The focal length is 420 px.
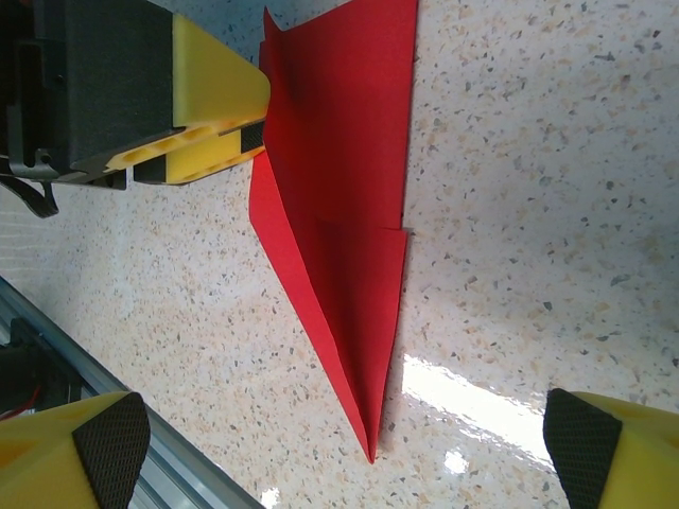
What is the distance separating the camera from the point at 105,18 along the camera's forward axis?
0.417 feet

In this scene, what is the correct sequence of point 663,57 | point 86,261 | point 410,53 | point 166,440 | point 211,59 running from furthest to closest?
point 86,261 → point 166,440 → point 410,53 → point 211,59 → point 663,57

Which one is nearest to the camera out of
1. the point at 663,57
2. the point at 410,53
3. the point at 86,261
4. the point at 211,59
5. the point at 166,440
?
the point at 663,57

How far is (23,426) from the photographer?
7.3cm

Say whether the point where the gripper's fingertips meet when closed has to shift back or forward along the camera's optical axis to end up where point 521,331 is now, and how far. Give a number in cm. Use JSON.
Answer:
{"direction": "forward", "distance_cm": 4.5}

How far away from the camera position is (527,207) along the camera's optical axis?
136 millimetres

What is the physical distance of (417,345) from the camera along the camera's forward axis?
163 millimetres

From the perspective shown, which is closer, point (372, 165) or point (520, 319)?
point (520, 319)

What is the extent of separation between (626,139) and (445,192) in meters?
0.057

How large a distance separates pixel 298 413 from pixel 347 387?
41mm

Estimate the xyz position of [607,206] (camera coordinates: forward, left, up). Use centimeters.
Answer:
(12.2, -7.9, 1.6)

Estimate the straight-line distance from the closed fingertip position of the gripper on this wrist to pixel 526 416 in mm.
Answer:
77

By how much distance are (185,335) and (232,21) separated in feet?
0.631

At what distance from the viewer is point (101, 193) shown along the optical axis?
13.82 inches

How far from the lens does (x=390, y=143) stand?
0.166 metres

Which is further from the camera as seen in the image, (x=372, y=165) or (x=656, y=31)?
(x=372, y=165)

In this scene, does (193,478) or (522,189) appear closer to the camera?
(522,189)

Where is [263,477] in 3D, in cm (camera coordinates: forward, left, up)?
(22.2, 4.2, -11.8)

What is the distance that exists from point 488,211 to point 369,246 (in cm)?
5.1

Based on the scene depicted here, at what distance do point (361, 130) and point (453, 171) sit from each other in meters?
0.046

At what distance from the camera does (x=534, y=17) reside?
134mm

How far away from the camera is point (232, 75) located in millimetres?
144

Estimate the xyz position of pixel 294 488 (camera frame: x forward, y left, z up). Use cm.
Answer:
(20.8, 2.3, -11.6)

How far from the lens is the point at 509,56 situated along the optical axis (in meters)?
0.139

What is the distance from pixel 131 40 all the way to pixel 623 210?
15.8 cm

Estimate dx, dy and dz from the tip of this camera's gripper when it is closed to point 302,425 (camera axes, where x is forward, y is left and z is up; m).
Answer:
(0.110, 0.020, -0.047)

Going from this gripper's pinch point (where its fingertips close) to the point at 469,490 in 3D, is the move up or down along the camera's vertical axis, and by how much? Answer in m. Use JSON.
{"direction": "down", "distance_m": 0.050}
